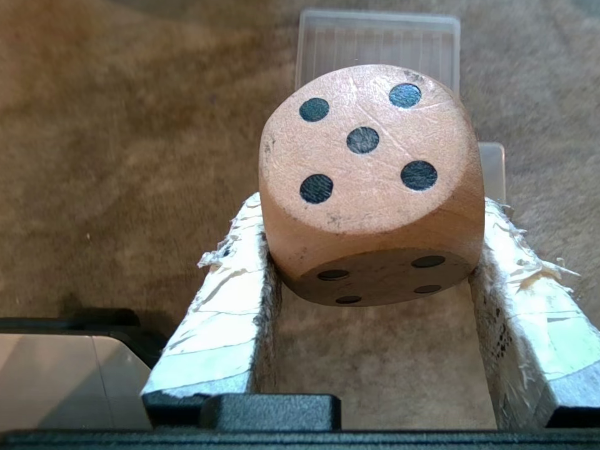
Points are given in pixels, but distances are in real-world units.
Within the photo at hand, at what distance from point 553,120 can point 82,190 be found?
79.3 cm

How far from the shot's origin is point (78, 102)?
725mm

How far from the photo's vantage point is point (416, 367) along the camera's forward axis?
0.607m

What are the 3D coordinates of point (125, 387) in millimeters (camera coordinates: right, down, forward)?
(-165, 155, 401)

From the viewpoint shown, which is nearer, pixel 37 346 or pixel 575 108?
pixel 37 346

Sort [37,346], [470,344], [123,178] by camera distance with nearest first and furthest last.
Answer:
[37,346], [470,344], [123,178]

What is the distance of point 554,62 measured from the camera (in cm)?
65.1

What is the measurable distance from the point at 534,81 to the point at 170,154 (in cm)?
62.6

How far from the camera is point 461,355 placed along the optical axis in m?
0.602

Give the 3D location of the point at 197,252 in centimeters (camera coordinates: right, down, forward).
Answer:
(-16.4, 4.5, 66.8)

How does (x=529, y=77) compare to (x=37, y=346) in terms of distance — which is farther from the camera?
(x=529, y=77)

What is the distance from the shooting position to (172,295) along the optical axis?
2.179 feet

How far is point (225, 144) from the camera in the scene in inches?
27.06

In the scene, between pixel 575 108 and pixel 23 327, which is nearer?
pixel 23 327

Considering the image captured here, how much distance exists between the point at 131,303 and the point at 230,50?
1.483 feet

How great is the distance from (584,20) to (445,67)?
265 mm

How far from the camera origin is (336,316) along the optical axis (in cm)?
62.9

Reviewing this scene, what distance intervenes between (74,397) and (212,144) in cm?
41.8

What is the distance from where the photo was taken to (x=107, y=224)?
0.690 m

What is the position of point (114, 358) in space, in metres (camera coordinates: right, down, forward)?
(-0.177, 0.128, 0.403)

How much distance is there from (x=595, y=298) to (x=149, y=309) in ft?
2.333

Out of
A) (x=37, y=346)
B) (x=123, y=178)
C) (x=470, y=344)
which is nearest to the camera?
(x=37, y=346)

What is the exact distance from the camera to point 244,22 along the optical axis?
0.713 meters
